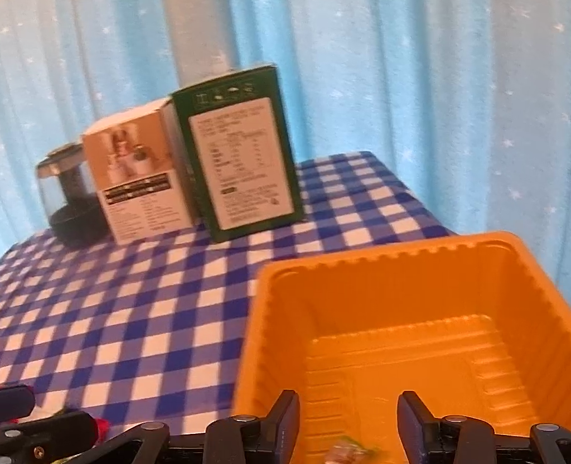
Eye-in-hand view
Question: i need the depth for the spot at pixel (559, 448)
I need it in cm. Answer in JSON.
Answer: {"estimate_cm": 6.5}

Question: If I'm looking through this camera, how far away is the tray near (460, 249) in cm? Answer in JSON.
Answer: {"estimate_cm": 31.9}

Question: How far off is the spot at pixel (90, 368) from whoever took this picture in cm? Answer in JSON.
Answer: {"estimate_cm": 38.0}

Question: how far away is the spot at pixel (188, 125) from the camera in this shot
I need it in cm. Answer in JSON.
Answer: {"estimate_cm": 48.2}

